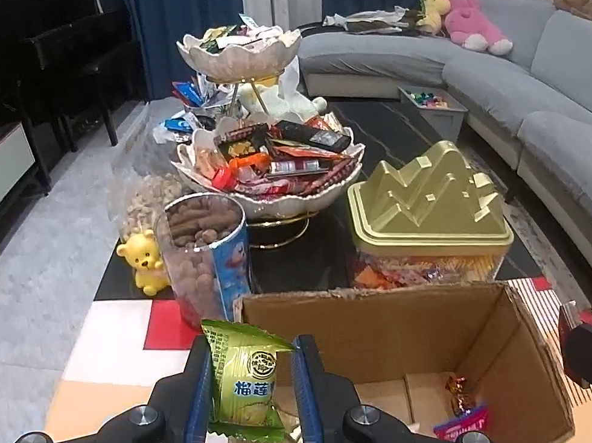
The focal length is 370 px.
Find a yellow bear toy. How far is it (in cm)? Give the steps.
Pixel: (141, 251)
Edges: (130, 235), (163, 289)
Size in pixels = √((163 - 130)² + (289 - 235)²) = 63 px
Physical size ≈ 8.4 cm
Depth = focal length · physical size / size in pixels = 370 · 8.4 / 63 = 49.3 cm
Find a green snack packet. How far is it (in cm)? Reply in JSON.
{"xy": [242, 349], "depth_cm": 11.1}
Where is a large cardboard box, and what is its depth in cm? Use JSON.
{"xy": [402, 341], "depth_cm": 31.1}
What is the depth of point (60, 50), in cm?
136.3
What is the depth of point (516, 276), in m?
0.459
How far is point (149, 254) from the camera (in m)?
0.465
